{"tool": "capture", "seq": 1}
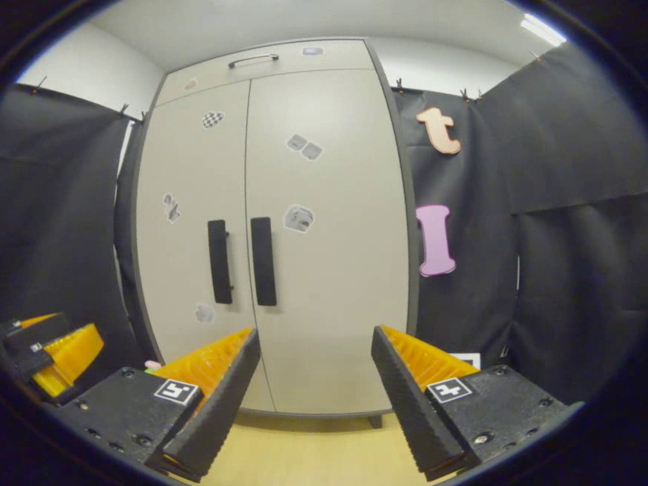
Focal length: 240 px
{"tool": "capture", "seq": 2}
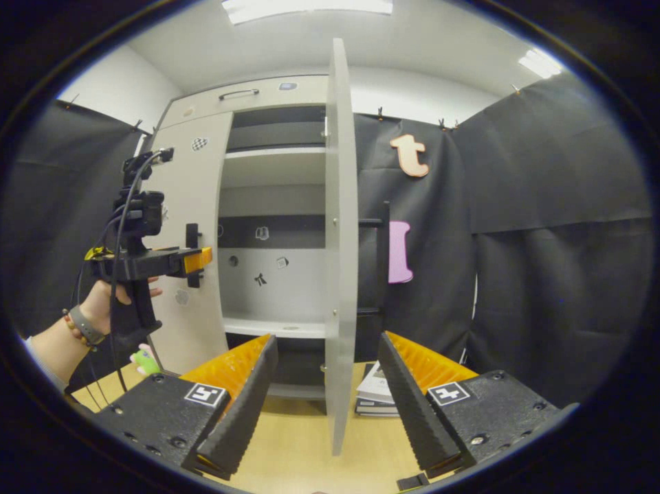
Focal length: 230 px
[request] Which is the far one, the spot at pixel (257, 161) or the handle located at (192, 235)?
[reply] The spot at pixel (257, 161)
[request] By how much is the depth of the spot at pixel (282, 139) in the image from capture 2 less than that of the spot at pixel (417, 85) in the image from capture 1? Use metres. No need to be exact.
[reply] 0.29 metres
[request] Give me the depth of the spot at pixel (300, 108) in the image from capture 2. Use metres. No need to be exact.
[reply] About 0.46 metres
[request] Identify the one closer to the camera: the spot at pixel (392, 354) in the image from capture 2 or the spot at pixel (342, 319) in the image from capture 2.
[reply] The spot at pixel (392, 354) in the image from capture 2
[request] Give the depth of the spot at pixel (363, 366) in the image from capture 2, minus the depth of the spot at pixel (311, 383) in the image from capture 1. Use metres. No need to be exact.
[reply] 0.40 metres
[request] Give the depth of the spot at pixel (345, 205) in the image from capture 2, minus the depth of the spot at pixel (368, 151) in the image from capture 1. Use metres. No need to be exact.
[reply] -0.18 metres
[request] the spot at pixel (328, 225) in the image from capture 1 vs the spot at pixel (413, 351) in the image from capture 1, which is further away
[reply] The spot at pixel (328, 225) in the image from capture 1
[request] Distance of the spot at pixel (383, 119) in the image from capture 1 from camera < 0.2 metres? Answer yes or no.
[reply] No
